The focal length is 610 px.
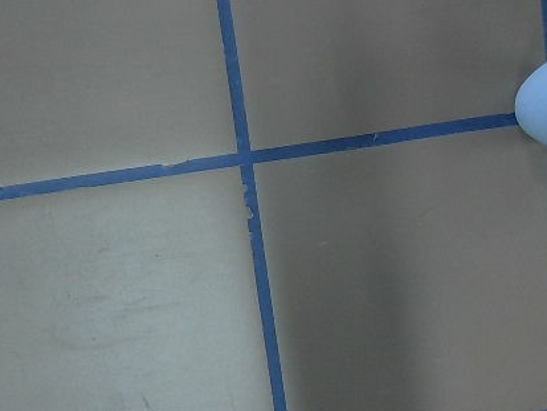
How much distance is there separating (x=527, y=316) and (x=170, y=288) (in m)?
0.282

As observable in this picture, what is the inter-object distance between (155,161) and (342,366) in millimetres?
218

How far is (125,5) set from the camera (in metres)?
0.456

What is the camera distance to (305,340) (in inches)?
19.10

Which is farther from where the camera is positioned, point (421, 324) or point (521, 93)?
point (421, 324)

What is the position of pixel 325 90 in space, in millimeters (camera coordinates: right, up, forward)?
(39, 87, 467)

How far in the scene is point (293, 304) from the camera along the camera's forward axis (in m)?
0.482

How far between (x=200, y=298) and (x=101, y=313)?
7.9cm

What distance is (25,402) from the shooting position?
48.3 centimetres

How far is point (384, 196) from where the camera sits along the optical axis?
1.563 ft

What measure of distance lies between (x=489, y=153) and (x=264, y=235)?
0.604ft

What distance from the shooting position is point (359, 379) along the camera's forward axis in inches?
19.28

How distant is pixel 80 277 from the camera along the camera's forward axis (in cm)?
47.5

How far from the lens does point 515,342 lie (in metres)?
0.491

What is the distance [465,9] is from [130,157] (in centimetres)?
27.6

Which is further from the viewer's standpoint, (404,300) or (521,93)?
(404,300)

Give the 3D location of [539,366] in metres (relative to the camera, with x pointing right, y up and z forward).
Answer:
(0.211, -0.128, 0.493)

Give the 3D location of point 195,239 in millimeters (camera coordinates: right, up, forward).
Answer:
(-61, -26, 475)

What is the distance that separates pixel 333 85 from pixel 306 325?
187 mm

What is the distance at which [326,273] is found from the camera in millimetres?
481
